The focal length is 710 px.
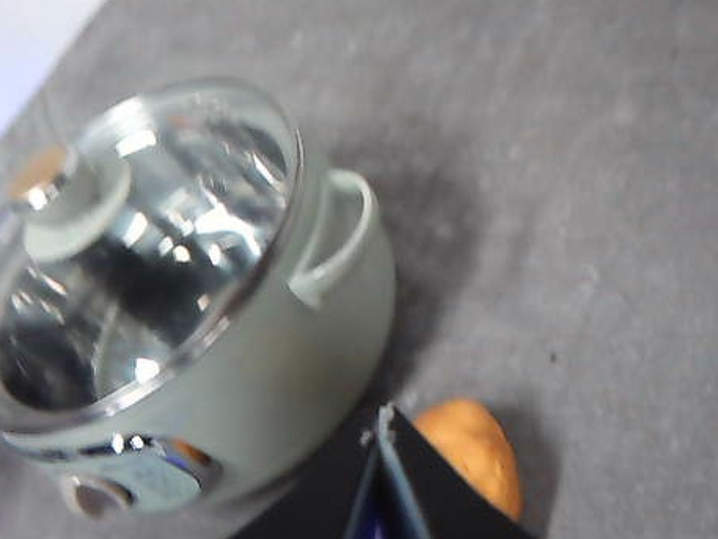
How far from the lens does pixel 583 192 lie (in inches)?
17.61

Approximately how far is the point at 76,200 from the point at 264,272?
4.33 inches

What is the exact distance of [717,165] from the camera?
0.412 m

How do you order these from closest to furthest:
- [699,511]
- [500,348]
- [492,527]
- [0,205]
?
[492,527]
[699,511]
[500,348]
[0,205]

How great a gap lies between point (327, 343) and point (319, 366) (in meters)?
0.013

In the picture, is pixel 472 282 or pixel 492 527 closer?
pixel 492 527

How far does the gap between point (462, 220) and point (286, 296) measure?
17.7 cm

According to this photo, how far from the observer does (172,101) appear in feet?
1.490

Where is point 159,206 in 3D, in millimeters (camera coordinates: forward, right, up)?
(488, -135, 43)

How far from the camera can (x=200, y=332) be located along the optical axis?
330mm

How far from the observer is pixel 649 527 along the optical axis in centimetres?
32.2

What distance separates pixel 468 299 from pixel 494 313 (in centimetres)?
2.1

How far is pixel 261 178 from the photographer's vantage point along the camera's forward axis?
460 mm

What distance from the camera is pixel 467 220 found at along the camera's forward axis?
0.479 m

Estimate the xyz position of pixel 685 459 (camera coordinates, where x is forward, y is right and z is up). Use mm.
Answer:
(331, 155, -90)

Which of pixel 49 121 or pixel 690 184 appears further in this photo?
pixel 49 121

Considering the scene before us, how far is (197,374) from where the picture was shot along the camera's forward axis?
1.089ft

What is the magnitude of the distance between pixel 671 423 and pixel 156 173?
13.69 inches

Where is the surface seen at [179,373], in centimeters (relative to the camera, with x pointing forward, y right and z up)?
(32.8, -8.2, -4.8)

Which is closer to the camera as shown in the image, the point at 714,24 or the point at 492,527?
the point at 492,527

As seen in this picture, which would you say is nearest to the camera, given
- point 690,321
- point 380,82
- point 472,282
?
point 690,321

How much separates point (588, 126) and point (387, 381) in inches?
8.59

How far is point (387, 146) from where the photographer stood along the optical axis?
1.841 ft
